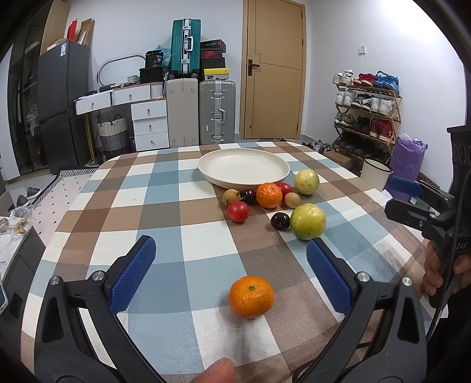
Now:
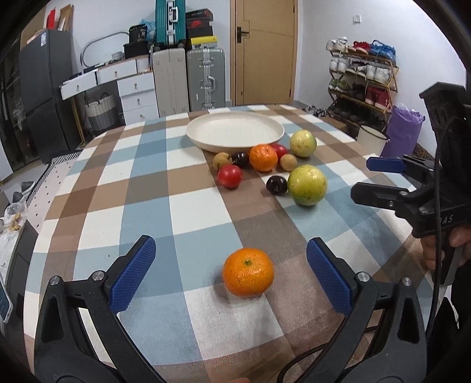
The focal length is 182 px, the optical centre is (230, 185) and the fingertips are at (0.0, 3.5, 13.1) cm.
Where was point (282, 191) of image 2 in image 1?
[285, 226]
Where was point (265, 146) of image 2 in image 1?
[271, 185]
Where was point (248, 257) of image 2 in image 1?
[252, 283]
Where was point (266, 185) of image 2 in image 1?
[271, 221]
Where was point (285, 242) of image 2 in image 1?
[285, 273]
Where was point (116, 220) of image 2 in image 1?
[129, 242]
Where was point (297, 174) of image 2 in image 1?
[299, 212]
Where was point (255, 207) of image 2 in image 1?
[260, 241]
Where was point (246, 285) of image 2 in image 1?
[249, 307]
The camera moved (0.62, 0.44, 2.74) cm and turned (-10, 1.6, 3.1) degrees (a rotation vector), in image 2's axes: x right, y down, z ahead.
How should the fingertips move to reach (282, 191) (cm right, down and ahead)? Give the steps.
Same point in image 1: (285, 226)
Lens distortion: small
With the camera's turn undone = (285, 226) rotated by (10, -1.6, -3.1) degrees = (280, 191)
Parallax in x = 280 − 282 = -2 px, too small to triangulate
Depth ≈ 26.5 cm
Right of the camera ≈ 7.8 cm
Down from the camera ≈ 0.9 cm
From the fingertips = (right, down, depth) − fingertips = (7.8, 0.9, 26.5) − (0.0, 3.5, 13.1) = (7.8, -2.6, 13.4) cm
Is that point where the fingertips would close? no
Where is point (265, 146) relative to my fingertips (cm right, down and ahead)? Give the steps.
Same point in image 1: (271, 185)
Lens distortion: small
With the camera's turn undone = (271, 185) rotated by (10, -1.6, -3.1) degrees = (265, 151)
Parallax in y = 151 − 146 = 5 px, too small to triangulate
Depth ≈ 31.0 cm
Right of the camera ≈ 6.0 cm
Down from the camera ≈ -6.8 cm
From the fingertips = (right, down, depth) − fingertips = (6.0, -6.8, 31.0) − (0.0, 3.5, 13.1) = (6.0, -10.3, 17.9) cm
Is that point where the fingertips would close? no
